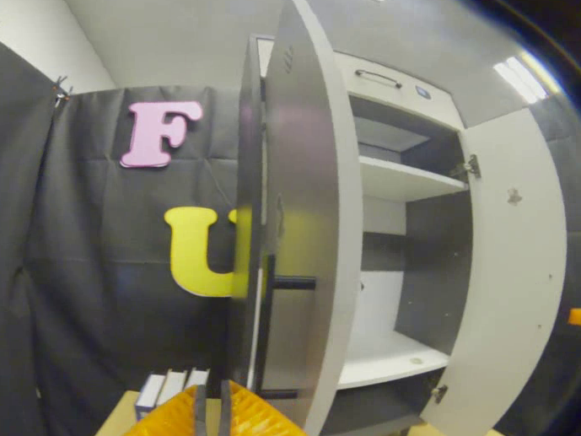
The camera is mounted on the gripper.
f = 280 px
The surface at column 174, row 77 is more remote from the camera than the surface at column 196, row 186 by 0.23 metres.
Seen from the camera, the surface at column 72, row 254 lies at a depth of 0.51 metres.
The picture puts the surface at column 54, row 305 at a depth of 0.46 metres.
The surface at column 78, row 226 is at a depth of 0.53 metres.
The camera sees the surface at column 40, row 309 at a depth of 0.44 metres.
